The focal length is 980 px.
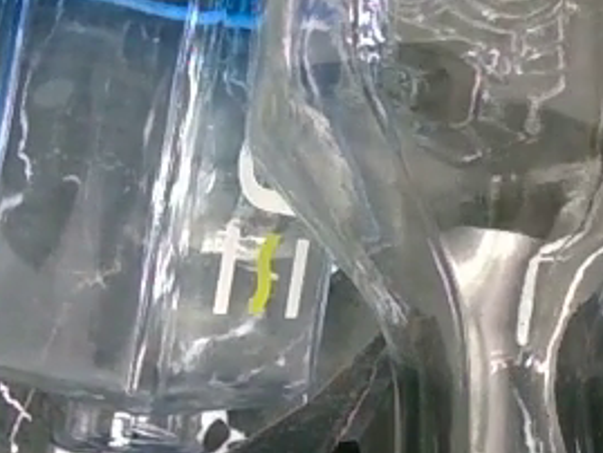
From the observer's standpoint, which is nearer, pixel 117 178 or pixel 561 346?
pixel 561 346

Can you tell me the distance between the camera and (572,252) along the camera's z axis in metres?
0.105

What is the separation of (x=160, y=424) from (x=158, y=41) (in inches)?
3.29

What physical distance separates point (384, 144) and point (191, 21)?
0.122 meters

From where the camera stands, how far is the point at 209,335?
0.216 metres

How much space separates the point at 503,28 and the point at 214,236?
0.122 m

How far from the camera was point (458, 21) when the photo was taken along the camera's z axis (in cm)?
10.0

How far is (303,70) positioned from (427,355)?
34mm

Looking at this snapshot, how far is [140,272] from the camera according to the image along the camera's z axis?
214 mm

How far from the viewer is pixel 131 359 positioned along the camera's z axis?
211mm

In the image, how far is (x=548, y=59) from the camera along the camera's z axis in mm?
100

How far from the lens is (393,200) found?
0.106 metres

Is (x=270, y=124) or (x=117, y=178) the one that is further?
(x=117, y=178)

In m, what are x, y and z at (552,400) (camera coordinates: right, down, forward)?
(0.028, 0.020, 0.107)

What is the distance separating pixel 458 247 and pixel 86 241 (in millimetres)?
129

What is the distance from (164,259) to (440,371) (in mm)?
112

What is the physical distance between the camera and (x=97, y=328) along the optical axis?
0.704 feet

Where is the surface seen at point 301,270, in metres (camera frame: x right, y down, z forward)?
(0.001, 0.010, 0.231)

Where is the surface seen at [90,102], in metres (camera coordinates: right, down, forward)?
(-0.043, -0.027, 0.224)

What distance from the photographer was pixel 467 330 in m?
0.108

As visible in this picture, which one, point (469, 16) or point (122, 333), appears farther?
point (122, 333)
